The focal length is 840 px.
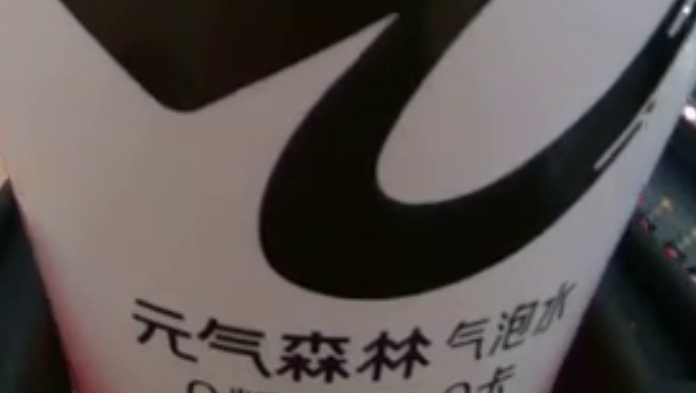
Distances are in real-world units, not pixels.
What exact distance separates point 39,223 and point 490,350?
4.2 cm

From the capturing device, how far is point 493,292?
7.2cm

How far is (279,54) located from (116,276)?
0.027 meters

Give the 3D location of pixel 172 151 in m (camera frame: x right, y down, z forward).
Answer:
(-0.013, -0.003, 0.059)

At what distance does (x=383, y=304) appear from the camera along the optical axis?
69 millimetres

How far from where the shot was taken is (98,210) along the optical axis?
2.56 inches

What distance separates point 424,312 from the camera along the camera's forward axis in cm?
7.1

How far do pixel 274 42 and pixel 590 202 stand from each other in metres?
0.031

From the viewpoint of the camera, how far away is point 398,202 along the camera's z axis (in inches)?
2.45

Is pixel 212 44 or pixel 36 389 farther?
pixel 36 389

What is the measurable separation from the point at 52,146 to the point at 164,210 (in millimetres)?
10

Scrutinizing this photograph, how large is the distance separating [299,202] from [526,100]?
0.68 inches

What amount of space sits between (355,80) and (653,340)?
0.175 feet

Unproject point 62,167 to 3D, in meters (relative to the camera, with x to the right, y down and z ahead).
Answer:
(-0.022, -0.002, 0.064)

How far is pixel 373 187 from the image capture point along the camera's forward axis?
61 mm

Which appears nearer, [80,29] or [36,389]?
[80,29]

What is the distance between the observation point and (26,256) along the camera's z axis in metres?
0.093

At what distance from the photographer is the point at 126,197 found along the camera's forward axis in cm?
6.3

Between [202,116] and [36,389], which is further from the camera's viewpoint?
[36,389]

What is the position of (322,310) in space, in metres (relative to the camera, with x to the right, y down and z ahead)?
(-0.002, 0.009, 0.069)

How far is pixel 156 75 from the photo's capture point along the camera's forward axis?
5.5 cm
